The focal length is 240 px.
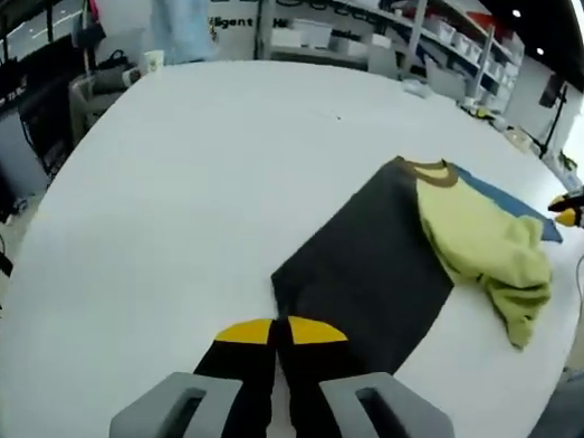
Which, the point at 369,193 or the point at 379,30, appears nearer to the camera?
the point at 369,193

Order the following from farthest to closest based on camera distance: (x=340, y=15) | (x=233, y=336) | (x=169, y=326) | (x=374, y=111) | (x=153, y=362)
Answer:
1. (x=340, y=15)
2. (x=374, y=111)
3. (x=169, y=326)
4. (x=153, y=362)
5. (x=233, y=336)

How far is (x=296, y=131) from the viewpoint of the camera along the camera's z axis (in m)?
0.360

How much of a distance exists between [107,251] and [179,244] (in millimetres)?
74

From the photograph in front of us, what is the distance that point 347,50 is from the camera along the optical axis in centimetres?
180.3

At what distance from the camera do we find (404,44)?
2178 millimetres

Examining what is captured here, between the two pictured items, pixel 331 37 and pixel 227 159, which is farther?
pixel 331 37

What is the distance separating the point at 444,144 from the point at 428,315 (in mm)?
460

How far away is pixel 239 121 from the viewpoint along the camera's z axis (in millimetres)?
361

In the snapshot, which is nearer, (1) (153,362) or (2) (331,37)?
(1) (153,362)

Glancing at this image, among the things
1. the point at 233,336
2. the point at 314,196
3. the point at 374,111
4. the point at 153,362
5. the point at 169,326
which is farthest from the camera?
the point at 374,111

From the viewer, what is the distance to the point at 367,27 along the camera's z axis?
6.669 ft

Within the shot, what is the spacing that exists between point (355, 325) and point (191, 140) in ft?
1.012

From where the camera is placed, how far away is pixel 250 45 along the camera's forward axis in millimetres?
1953

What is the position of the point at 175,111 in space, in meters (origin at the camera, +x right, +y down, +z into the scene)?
(-0.218, -0.201, 0.374)

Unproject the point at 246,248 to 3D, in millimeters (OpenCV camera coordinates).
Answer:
(-39, 25, 200)

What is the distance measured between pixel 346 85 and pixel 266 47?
4.698 ft

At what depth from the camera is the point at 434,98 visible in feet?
3.020

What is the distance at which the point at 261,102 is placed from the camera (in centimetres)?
43.5

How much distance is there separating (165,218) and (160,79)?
592mm

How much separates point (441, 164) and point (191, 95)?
1.734 ft

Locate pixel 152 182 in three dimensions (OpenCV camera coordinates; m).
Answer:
(-0.160, -0.041, 0.237)

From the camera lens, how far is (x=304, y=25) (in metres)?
1.623
